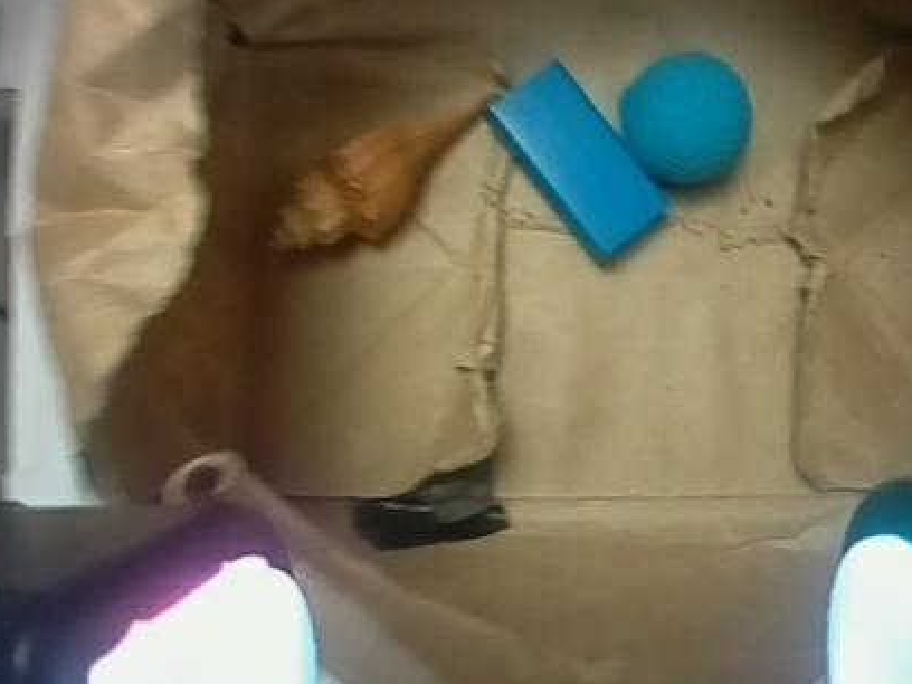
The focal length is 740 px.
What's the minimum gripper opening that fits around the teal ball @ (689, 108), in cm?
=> 3.9 centimeters.
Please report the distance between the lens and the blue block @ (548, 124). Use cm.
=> 23.5 centimeters.
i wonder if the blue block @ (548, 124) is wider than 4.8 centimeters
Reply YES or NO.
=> NO.
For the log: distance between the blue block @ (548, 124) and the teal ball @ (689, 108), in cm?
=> 4.5 centimeters.
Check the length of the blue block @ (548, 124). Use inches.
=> 2.4 inches.
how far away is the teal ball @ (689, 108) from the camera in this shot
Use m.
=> 0.215 meters.
